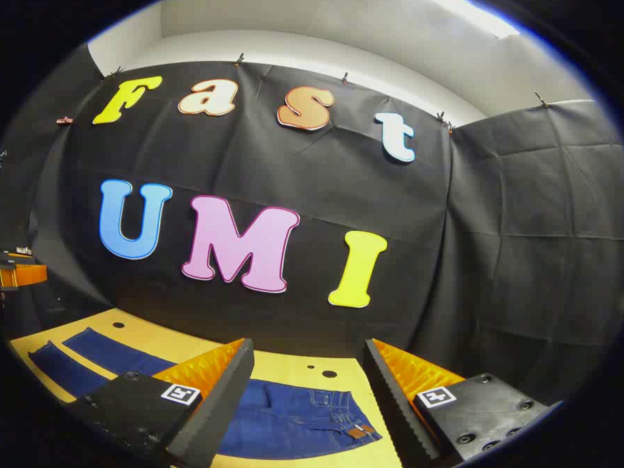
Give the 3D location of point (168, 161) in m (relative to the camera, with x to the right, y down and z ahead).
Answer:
(-0.483, -0.283, 0.610)

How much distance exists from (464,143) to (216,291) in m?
1.27

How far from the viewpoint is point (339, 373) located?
626 mm

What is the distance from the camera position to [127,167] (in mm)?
537

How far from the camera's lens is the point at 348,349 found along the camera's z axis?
0.75 m

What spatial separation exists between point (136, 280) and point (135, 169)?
43.0 centimetres

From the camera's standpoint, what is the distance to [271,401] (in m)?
0.40

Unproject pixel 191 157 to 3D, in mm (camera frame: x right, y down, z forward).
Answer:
(-408, -299, 643)

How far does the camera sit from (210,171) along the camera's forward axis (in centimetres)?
66.2

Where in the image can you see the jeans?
(286,419)

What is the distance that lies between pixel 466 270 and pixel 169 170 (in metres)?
1.17

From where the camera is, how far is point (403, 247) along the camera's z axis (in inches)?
30.60

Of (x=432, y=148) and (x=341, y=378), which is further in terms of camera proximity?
(x=432, y=148)

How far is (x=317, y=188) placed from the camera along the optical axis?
705 mm

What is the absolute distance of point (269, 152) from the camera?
26.46 inches

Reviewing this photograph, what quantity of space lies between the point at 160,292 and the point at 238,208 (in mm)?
421
